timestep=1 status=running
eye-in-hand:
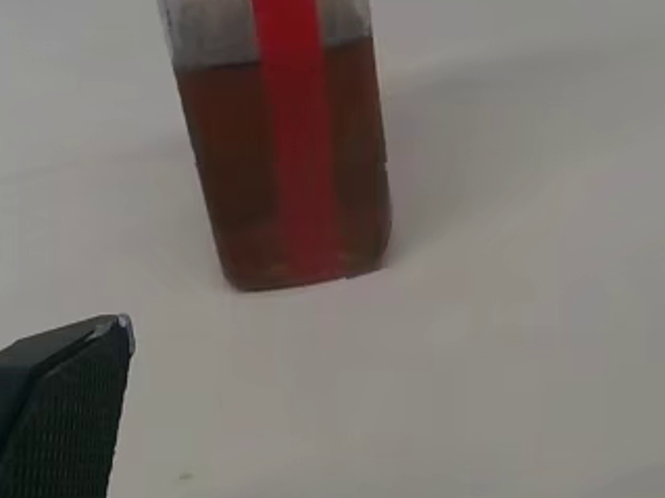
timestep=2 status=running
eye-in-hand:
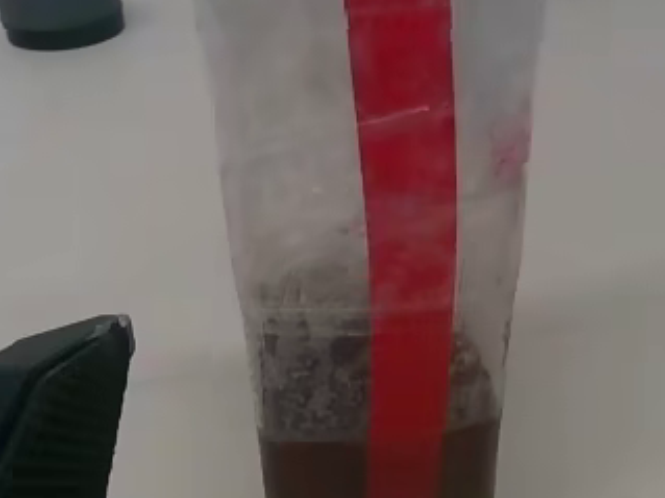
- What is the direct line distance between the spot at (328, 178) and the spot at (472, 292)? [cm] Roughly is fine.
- Around 3 cm.
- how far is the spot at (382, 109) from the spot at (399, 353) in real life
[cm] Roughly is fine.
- Around 4 cm.
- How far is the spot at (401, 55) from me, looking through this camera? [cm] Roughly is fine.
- Around 10 cm.
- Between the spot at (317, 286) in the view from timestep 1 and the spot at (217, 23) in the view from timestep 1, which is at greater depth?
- The spot at (317, 286) in the view from timestep 1.
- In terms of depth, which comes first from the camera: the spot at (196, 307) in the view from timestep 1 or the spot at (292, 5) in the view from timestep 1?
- The spot at (292, 5) in the view from timestep 1.
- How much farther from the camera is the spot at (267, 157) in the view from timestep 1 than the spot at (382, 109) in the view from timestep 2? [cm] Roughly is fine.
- 8 cm.
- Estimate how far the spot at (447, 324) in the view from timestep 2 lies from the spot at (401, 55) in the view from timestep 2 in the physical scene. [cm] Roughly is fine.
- Around 4 cm.
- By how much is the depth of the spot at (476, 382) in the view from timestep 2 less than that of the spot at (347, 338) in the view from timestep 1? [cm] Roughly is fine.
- 5 cm.
